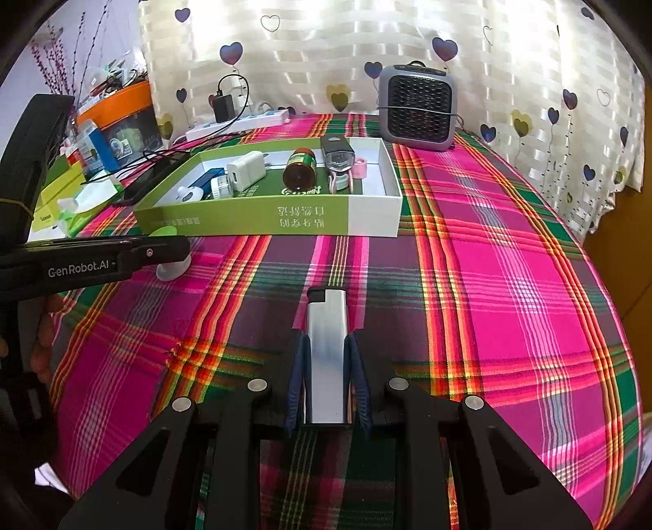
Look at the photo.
> Estimate depth: the spot at (399, 414). Use cm.
around 6.8 centimeters
> How far away does the spot at (399, 102) sit from the point where this was shot? Use cm.
around 28.3 centimeters
> When you look at this photo, can you tell me which of the two, the spot at (112, 257) or the spot at (356, 212), is positioned farther away from the camera that took it?
the spot at (356, 212)
> please estimate depth for the spot at (435, 301)
Use cm.
around 14.2 centimeters
> What distance is there between the spot at (433, 212) and the spot at (399, 414)? Use cm.
around 18.6 centimeters
> Depth to the spot at (346, 283), please. Use cm.
around 15.7 centimeters
